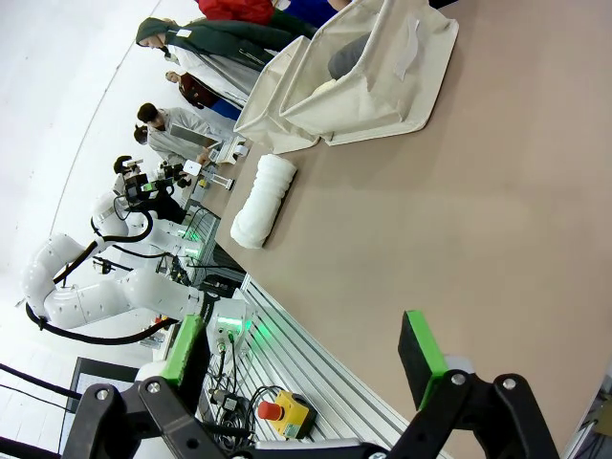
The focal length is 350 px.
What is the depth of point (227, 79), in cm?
177.3
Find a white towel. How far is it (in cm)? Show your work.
Location: (253, 222)
Edge pixels: (243, 245), (281, 158)
Apparent size = sqrt((281 - 243)^2 + (245 - 158)^2) = 95 px
Physical size ≈ 20.7 cm
Depth = focal length * physical size / apparent size = 350 * 20.7 / 95 = 76.3 cm
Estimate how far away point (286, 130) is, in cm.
69.1
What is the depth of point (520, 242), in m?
0.266
